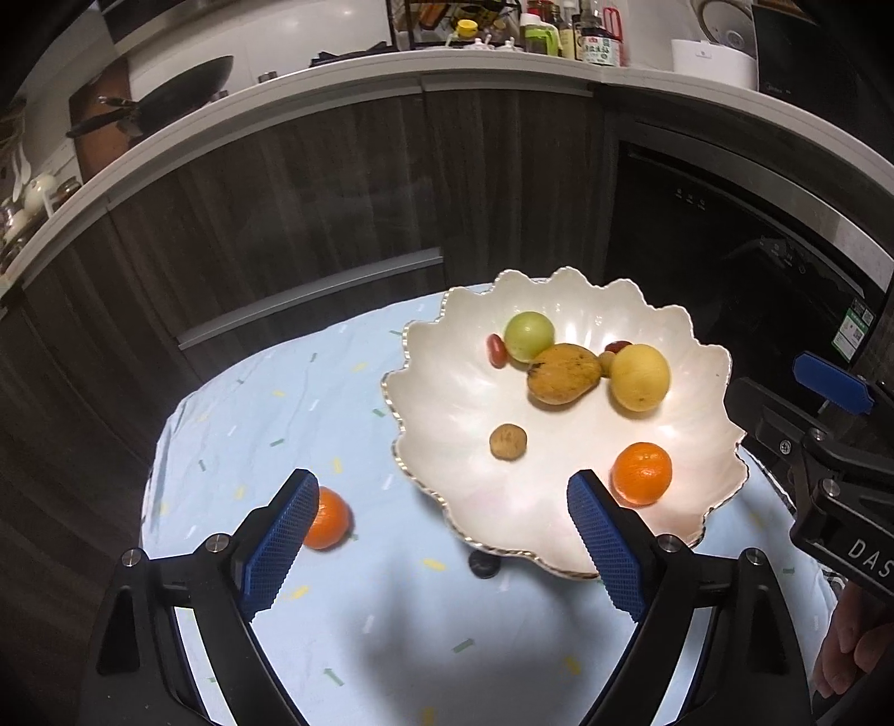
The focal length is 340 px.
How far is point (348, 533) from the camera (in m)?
0.233
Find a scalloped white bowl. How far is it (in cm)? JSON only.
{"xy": [448, 396], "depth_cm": 29.0}
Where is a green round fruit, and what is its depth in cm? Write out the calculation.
Location: (529, 334)
Edge pixels: (507, 350), (548, 318)
Size in pixels = √((548 − 507)² + (350 − 318)²) = 52 px
Real size ≈ 4.8 cm
Depth = focal length × real size ÷ size in pixels = 340 × 4.8 ÷ 52 = 31.4 cm
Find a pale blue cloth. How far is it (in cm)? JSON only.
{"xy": [383, 631], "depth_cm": 18.1}
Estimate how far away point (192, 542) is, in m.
0.218
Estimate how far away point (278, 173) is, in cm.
44.3
